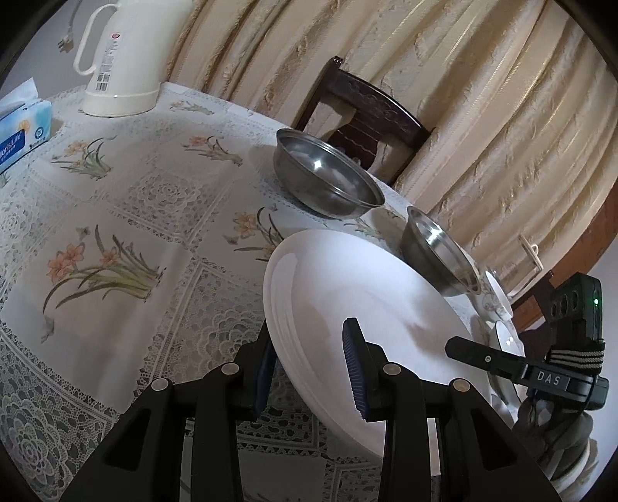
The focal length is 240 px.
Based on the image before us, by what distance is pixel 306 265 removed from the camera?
15.8cm

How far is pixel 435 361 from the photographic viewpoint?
0.595 ft

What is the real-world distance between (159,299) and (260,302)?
0.208 feet

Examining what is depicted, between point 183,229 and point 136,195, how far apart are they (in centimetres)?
5.2

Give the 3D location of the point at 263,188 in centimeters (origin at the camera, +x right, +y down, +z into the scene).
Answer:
(-4.8, -7.6, 23.6)

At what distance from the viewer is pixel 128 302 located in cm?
9.8

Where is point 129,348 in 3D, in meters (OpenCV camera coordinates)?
(-0.087, 0.042, 0.085)

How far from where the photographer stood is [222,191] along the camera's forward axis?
0.651 ft

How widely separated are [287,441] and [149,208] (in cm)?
17.5

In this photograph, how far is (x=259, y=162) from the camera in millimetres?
272

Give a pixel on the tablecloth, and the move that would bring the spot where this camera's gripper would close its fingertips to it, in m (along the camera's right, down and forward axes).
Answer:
[128, 216], offset (-0.126, -0.067, -0.003)

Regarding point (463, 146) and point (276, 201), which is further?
point (463, 146)

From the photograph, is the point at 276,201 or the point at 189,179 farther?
the point at 276,201

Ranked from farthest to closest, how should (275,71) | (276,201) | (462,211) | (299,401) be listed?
(462,211) → (275,71) → (276,201) → (299,401)

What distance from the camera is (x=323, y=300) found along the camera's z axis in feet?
0.526

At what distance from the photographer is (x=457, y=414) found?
0.053m

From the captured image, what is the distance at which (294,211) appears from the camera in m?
0.238

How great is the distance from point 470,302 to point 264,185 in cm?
41.0
